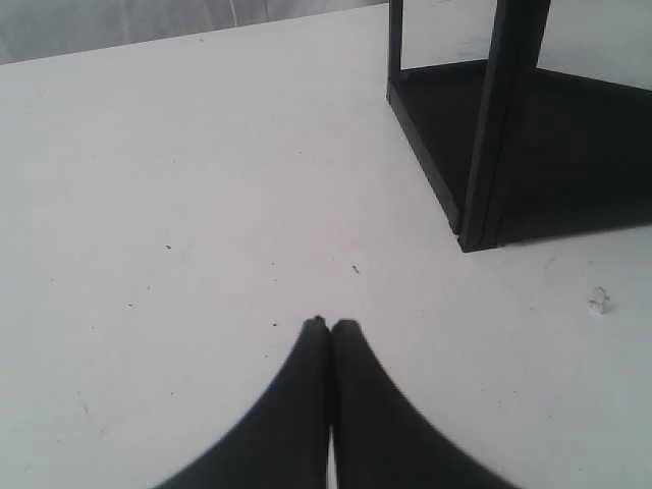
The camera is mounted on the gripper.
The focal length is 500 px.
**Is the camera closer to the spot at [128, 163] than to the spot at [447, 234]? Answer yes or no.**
No.

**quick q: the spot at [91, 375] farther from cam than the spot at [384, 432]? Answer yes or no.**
Yes.

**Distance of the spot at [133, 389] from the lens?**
25.8 centimeters.

